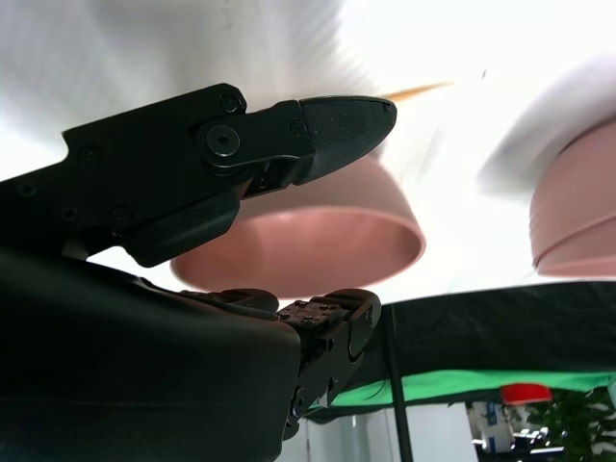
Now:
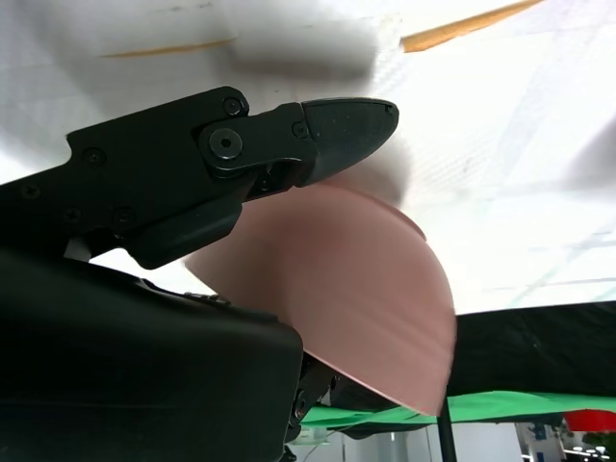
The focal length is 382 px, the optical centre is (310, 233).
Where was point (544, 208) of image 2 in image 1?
[462, 207]
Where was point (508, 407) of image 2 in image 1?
[454, 384]
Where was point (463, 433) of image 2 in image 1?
[418, 417]
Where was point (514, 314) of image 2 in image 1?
[459, 301]
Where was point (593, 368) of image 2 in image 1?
[523, 346]
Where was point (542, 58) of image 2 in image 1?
[441, 108]
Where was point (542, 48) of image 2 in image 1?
[440, 102]
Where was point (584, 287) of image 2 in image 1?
[506, 273]
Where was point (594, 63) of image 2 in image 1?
[475, 111]
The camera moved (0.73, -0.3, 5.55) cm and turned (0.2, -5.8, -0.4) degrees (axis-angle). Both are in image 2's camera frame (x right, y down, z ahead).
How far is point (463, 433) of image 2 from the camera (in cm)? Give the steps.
Match in image 1: (418, 417)
Lens distortion: small
Corrected for the turn = (418, 417) rotated by (-0.2, 5.8, 0.4) degrees = (460, 426)
Disparity in y = 426 - 433 = -7 px, too small to triangulate
Depth by eye ≈ 148.9 cm
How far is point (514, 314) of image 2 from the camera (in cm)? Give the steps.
Match in image 1: (459, 301)
Lens distortion: small
Corrected for the turn = (459, 301) rotated by (-0.2, 5.8, 0.4) degrees = (505, 307)
Disparity in x = 505 - 514 = -9 px, too small to triangulate
Depth by eye ≈ 74.4 cm
